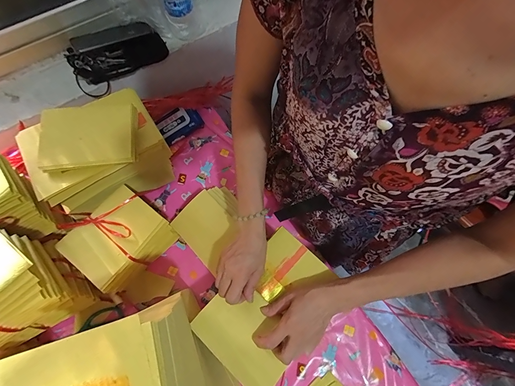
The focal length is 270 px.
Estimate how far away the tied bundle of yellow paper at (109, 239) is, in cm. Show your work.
Edge pixels: (81, 272), (153, 208)
Real size ≈ 19.8 cm
Size in the image = √((153 - 81)² + (272 - 208)²) = 96 px
Distance from the camera = focal length × real size / size in the image = 270 × 19.8 / 96 = 55.7 cm
